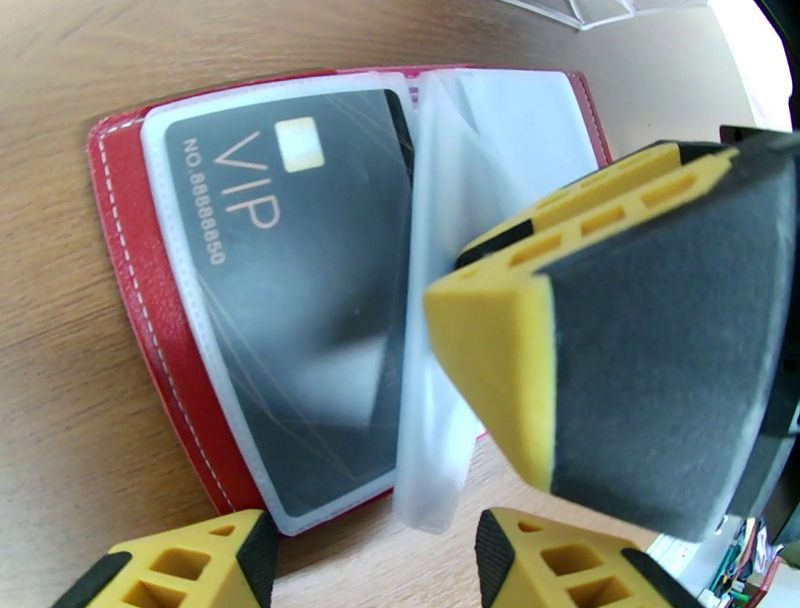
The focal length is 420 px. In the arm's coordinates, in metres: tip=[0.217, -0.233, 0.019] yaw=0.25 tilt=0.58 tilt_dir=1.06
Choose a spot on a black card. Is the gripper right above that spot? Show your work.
Black card: at (300, 330)
Spot straight below the gripper: (375, 502)
Gap right in the picture ≈ -0.018 m
Gap up in the picture ≈ 0.045 m
Picture right, in the arm's axes = (cos(yaw), sin(yaw)) = (cos(0.25), sin(0.25)) = (0.969, 0.247)
Picture up, in the arm's axes = (-sin(yaw), cos(yaw)) = (-0.247, 0.969)
Move = gap right · picture right + gap up · picture up = -0.018 · (0.969, 0.247) + 0.045 · (-0.247, 0.969) = (-0.029, 0.039) m
Target = tip + move = (0.217, -0.233) + (-0.029, 0.039) = (0.188, -0.194) m
Length of the move = √((-0.029)² + 0.039²) = 0.049 m
Lined up (within 0.02 m)? 0.049 ≥ 0.02, so no
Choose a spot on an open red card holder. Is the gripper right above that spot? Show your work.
Open red card holder: at (125, 269)
Spot straight below the gripper: (375, 502)
Gap right in the picture ≈ -0.055 m
Gap up in the picture ≈ 0.057 m
Picture right, in the arm's axes = (cos(yaw), sin(yaw)) = (cos(0.25), sin(0.25)) = (0.969, 0.247)
Picture up, in the arm's axes = (-sin(yaw), cos(yaw)) = (-0.247, 0.969)
Move = gap right · picture right + gap up · picture up = -0.055 · (0.969, 0.247) + 0.057 · (-0.247, 0.969) = (-0.067, 0.042) m
Target = tip + move = (0.217, -0.233) + (-0.067, 0.042) = (0.150, -0.191) m
Length of the move = √((-0.067)² + 0.042²) = 0.079 m
Lined up (within 0.02 m)? 0.079 ≥ 0.02, so no
